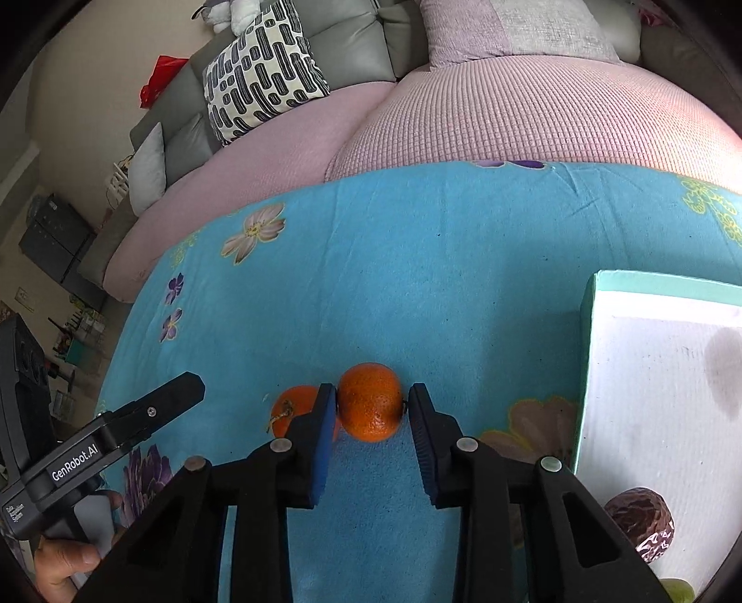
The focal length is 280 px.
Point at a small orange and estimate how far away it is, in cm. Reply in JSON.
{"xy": [369, 390], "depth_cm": 11.2}
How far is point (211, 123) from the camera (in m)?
0.603
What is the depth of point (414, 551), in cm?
9.2
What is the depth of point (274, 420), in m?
0.122
